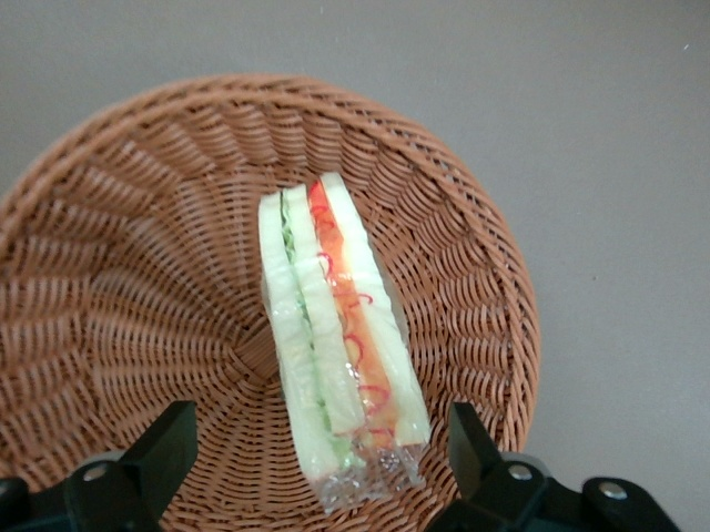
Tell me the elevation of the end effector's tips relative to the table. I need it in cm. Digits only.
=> 11.4
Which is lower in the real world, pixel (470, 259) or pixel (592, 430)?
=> pixel (592, 430)
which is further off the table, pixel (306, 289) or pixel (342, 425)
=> pixel (342, 425)
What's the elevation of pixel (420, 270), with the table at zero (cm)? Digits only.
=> 1.7
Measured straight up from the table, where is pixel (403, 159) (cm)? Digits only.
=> 5.4
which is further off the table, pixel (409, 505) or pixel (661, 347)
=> pixel (409, 505)
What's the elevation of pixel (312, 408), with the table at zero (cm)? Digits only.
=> 12.6
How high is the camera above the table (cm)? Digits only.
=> 27.2
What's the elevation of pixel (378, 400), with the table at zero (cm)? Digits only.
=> 12.6
